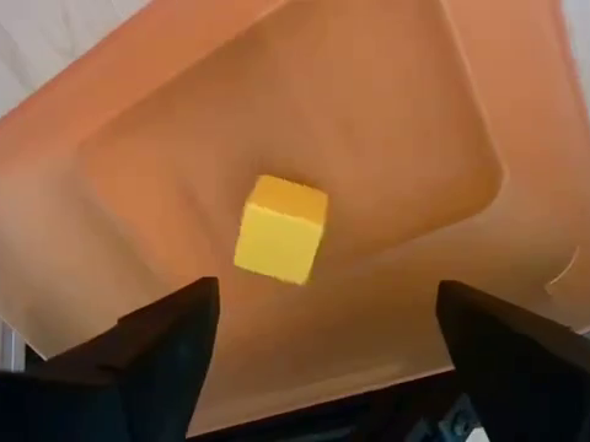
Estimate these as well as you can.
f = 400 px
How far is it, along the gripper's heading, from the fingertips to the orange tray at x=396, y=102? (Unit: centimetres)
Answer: Depth-wise, along the approach, the orange tray lies in front of the fingers by 6.5 centimeters.
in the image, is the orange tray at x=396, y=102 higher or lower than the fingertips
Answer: The orange tray at x=396, y=102 is higher in the image.
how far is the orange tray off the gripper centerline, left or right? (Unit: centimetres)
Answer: To line the gripper up with the orange tray, it needs to move 2.8 centimeters to the right.
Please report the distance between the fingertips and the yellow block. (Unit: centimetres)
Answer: The yellow block sits 4.4 centimeters from the gripper's fingertips.
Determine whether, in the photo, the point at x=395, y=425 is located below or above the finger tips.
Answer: The point at x=395, y=425 appears below the finger tips in the photo.
